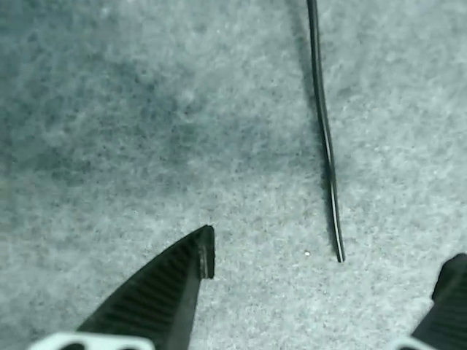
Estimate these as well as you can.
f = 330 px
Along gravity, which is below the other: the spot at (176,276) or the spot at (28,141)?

spot at (28,141)

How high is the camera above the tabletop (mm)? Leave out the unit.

135

